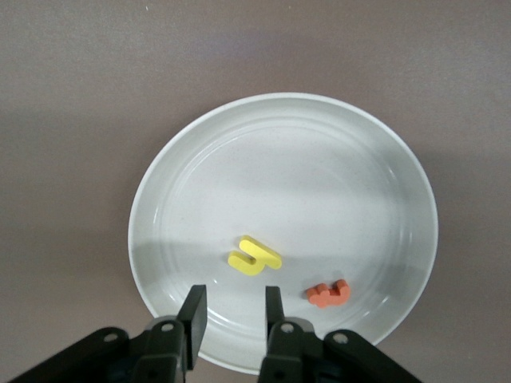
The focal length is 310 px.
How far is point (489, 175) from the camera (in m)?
0.212
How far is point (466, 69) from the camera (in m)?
0.193
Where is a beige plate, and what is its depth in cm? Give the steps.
Location: (319, 159)
Opposite edges: (131, 266), (431, 190)
Size in the image = √((431 - 131)² + (266 - 190)²) = 309 px
Physical size ≈ 19.5 cm
Distance = focal length × physical size / size in the image = 310 × 19.5 / 309 = 19.6 cm
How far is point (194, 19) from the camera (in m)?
0.184
